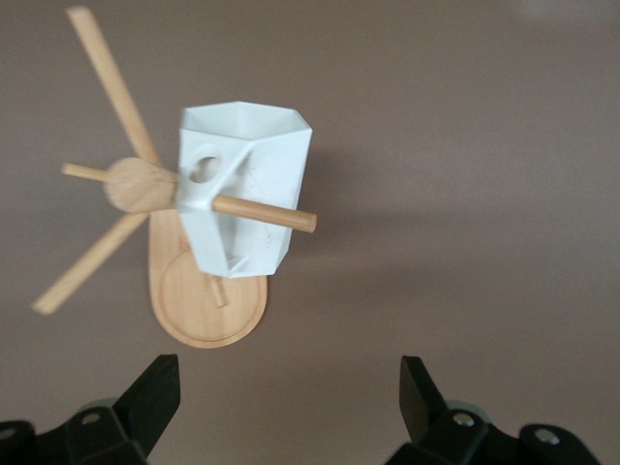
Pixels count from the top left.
[request] What depth does the camera see the spot at (138, 352) at? Answer in a sentence.
[reply] Looking through the camera, the spot at (138, 352) is about 457mm away.
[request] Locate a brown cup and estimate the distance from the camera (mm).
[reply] There isn't a brown cup in this view.
[request] Next, the distance between the small white faceted cup @ (242, 189) and the spot at (279, 170). Answer in a sentence.
[reply] distance from the small white faceted cup @ (242, 189) to the spot at (279, 170) is roughly 26mm
